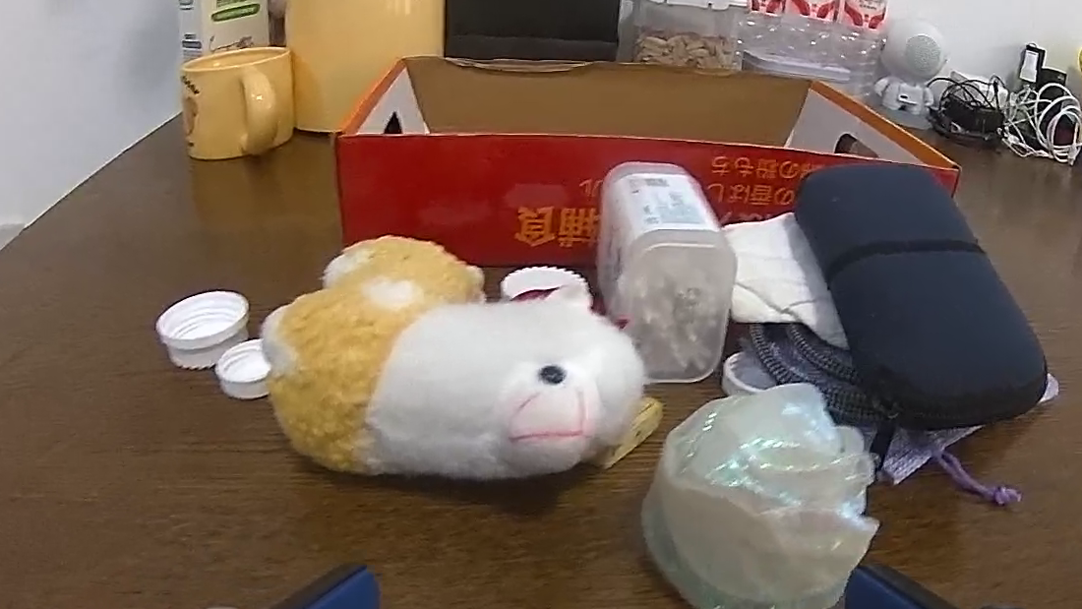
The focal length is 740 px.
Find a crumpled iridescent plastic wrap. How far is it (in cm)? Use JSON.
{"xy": [757, 508], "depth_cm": 17.0}
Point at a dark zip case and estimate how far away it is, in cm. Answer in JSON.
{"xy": [924, 292], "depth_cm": 25.0}
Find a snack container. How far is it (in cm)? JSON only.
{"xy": [683, 26], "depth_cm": 66.2}
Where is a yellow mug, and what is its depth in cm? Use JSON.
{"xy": [235, 99], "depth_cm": 48.4}
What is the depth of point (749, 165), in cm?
34.9
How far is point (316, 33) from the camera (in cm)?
51.7
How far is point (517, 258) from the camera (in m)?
0.37
